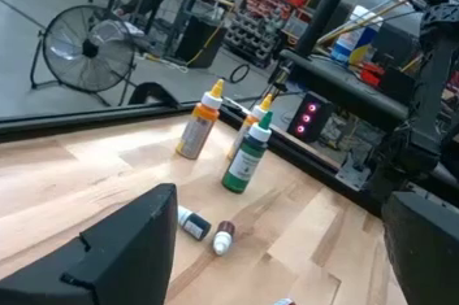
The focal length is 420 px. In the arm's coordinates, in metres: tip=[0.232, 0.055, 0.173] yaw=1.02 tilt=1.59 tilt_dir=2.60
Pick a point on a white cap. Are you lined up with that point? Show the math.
White cap: at (221, 244)
Going straight down, the gripper lands: below the image
Offset right in the image ≈ 0.048 m
Offset up in the image ≈ 0.271 m
Image right, in the arm's axes = (cos(yaw), sin(yaw)) = (cos(1.02), sin(1.02)) = (0.523, 0.852)
Image up, in the arm's axes = (-sin(yaw), cos(yaw)) = (-0.852, 0.523)
Move = offset right * image right + offset up * image up = 0.048 * (0.523, 0.852) + 0.271 * (-0.852, 0.523) = (-0.206, 0.183) m
Goal = tip + move = (0.232, 0.055) + (-0.206, 0.183) = (0.026, 0.238) m
Distance to move = sqrt((-0.206)^2 + 0.183^2) = 0.276 m
Lined up (within 0.02 m)? 0.276 >= 0.02, so no
